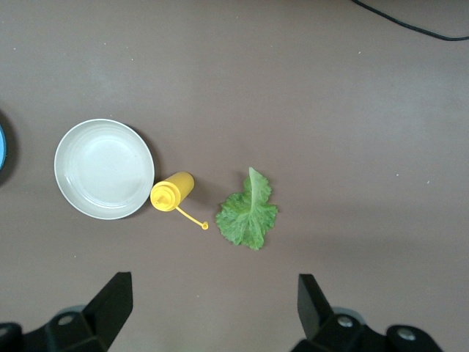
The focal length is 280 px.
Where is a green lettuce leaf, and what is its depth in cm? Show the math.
Location: (246, 216)
Edges: (230, 241), (268, 185)
Size in pixels = sqrt((268 - 230)^2 + (241 - 185)^2) = 68 px
True size: about 14.2 cm
Depth = focal length * true size / size in pixels = 280 * 14.2 / 68 = 58.5 cm
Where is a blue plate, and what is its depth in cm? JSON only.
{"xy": [2, 135], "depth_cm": 55.2}
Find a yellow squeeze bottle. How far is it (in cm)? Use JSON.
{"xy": [170, 192], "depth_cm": 42.5}
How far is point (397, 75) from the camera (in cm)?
53.3
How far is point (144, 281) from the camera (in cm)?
61.2
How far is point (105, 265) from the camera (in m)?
0.61
